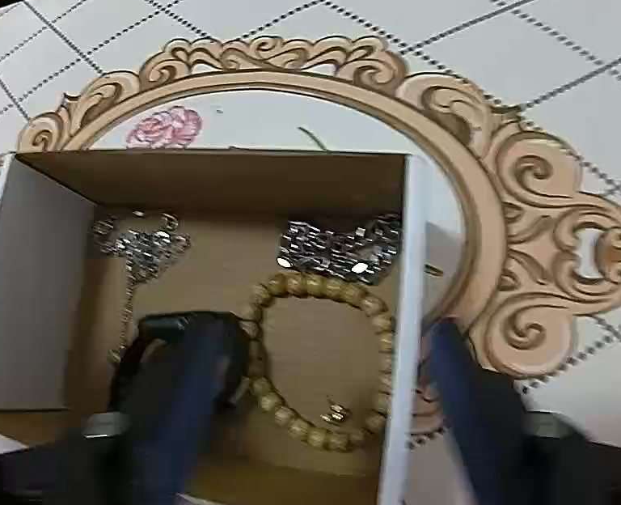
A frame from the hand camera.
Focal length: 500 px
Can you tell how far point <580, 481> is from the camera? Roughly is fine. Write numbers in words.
Seven centimetres

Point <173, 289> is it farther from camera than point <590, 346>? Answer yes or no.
Yes

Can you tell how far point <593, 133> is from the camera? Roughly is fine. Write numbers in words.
Twenty-one centimetres

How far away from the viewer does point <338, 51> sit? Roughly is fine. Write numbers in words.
Twenty-five centimetres

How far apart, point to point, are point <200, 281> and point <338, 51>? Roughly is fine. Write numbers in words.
Fourteen centimetres

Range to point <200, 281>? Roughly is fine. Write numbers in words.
Twenty-three centimetres

